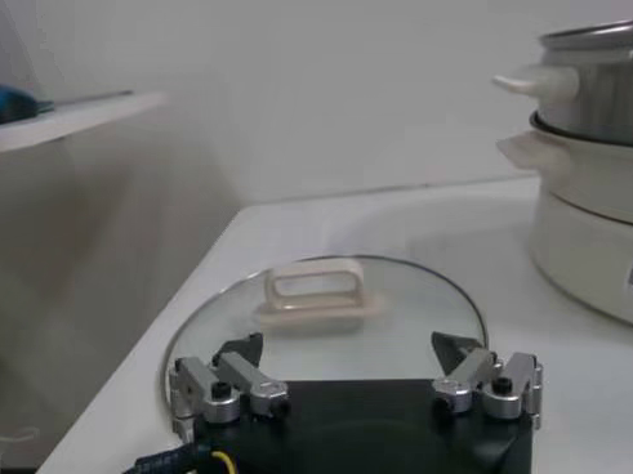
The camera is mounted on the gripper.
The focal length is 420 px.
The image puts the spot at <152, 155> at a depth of 734 mm.
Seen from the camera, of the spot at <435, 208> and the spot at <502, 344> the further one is the spot at <435, 208>.
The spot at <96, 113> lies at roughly 456 mm from the camera.
